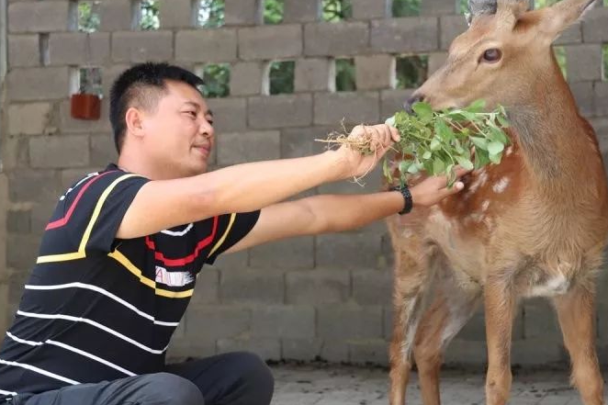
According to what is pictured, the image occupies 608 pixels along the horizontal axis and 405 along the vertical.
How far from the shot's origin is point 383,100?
27.3 ft

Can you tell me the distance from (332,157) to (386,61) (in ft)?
17.2

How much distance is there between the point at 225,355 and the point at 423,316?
1.73 meters

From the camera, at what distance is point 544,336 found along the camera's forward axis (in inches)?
314

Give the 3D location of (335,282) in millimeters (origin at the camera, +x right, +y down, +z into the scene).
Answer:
(229, 575, 8486)

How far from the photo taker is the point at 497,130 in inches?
159

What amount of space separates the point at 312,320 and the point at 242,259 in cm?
69

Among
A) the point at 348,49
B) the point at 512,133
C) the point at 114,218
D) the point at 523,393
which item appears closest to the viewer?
the point at 114,218

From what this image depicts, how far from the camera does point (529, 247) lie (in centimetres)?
435

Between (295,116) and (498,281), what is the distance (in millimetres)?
4350

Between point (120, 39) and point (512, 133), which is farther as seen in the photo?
point (120, 39)

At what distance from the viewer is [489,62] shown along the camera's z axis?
428 centimetres

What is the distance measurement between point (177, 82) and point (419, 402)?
4.09 m

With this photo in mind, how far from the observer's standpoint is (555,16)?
4336mm

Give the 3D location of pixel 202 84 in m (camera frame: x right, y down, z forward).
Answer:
(-0.32, -0.38, 3.75)

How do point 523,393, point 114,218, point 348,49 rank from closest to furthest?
point 114,218 < point 523,393 < point 348,49

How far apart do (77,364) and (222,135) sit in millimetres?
5607

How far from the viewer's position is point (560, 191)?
14.2ft

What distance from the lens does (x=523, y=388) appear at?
288 inches

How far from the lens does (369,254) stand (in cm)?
838

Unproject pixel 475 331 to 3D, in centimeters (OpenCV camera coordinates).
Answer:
(119, 90, 815)

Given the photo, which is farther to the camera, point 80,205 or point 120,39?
point 120,39
